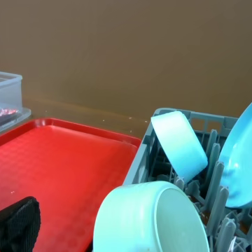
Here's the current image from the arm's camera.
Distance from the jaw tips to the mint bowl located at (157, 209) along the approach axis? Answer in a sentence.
I'd say 6.0 centimeters.
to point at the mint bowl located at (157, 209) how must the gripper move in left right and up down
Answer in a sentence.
The move is 0.7 centimeters to the right and 6.0 centimeters down.
